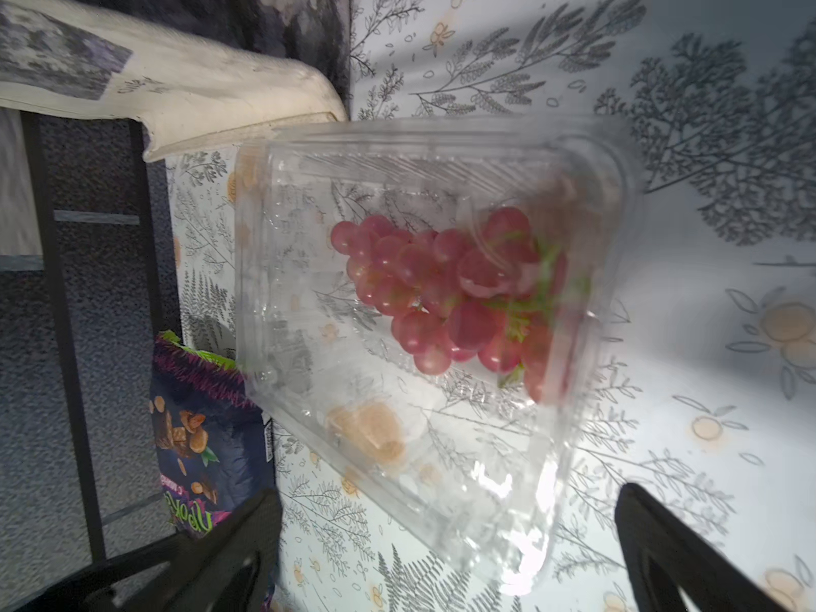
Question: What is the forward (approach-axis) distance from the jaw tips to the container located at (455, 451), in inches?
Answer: Around 3.1 inches to go.

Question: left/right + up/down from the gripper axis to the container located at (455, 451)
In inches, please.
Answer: It's 0.2 inches right and 2.6 inches down.

